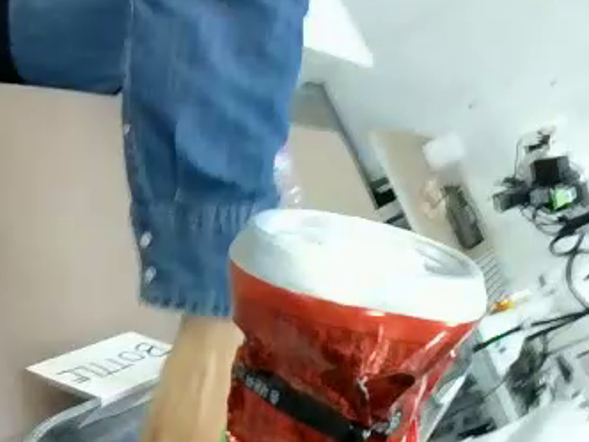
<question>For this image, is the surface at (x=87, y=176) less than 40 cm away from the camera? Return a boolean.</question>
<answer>False</answer>
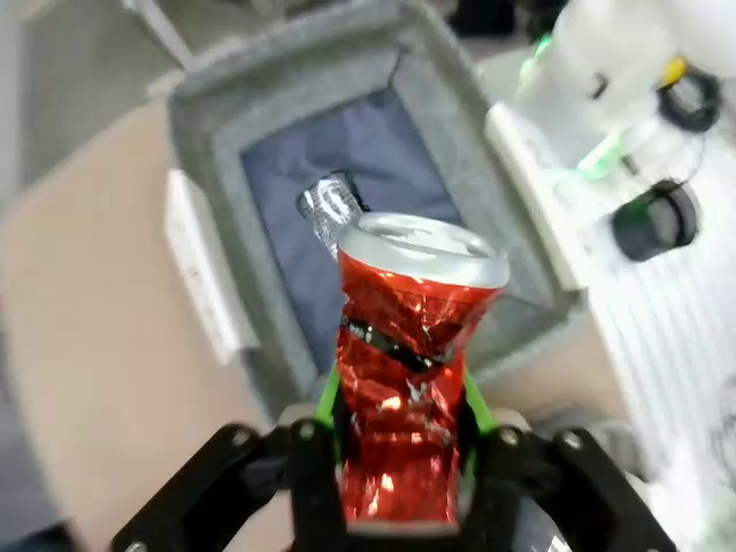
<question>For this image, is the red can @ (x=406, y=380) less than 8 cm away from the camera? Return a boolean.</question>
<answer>False</answer>
